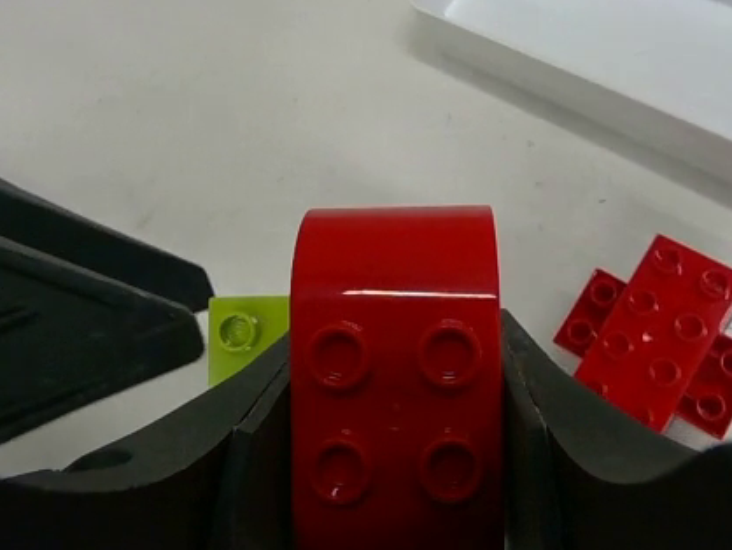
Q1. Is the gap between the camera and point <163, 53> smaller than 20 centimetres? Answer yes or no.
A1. No

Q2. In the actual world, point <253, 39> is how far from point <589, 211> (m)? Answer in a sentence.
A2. Between point <253, 39> and point <589, 211>, the distance is 0.219 metres.

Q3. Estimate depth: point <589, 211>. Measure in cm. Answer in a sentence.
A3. Point <589, 211> sits 28.7 centimetres from the camera.

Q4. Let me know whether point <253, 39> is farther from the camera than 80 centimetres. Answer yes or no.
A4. No

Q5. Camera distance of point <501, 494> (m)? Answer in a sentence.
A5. From the lens, point <501, 494> is about 0.102 metres away.

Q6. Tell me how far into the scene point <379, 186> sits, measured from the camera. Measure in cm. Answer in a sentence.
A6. In camera coordinates, point <379, 186> has a depth of 33.3 centimetres.

